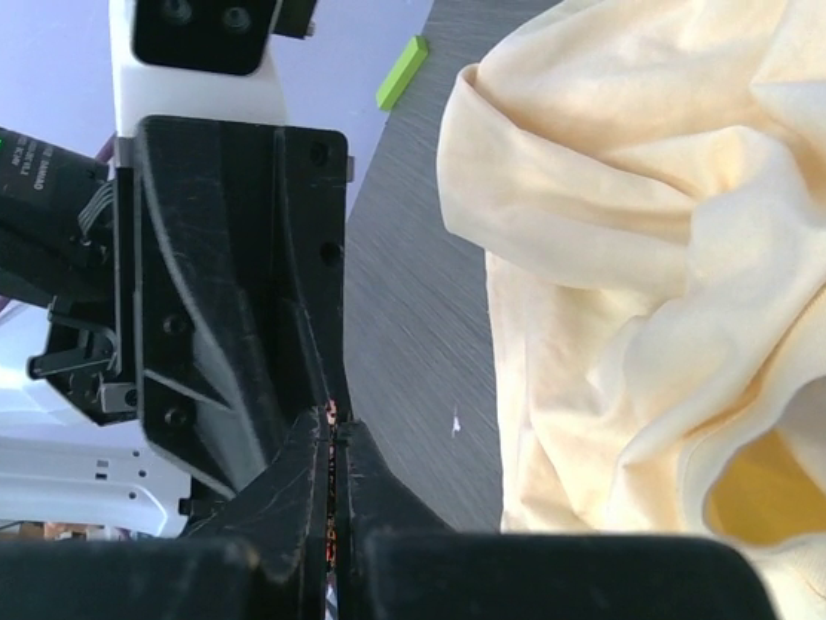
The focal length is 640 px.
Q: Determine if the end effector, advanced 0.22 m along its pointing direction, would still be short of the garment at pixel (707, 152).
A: No
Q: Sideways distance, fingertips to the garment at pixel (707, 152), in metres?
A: 0.151 right
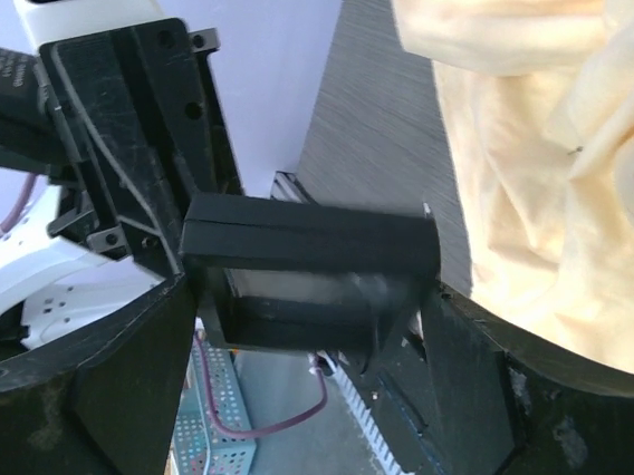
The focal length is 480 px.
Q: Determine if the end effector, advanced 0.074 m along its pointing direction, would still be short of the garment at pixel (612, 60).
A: Yes
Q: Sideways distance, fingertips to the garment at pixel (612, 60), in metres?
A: 0.126 right
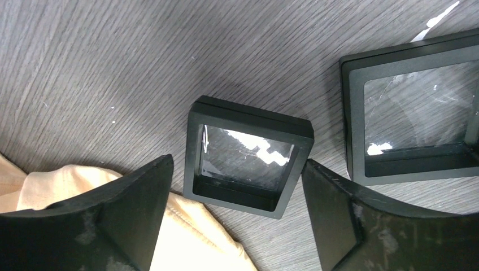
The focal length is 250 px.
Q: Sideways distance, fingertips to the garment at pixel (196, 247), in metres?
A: 0.033 left
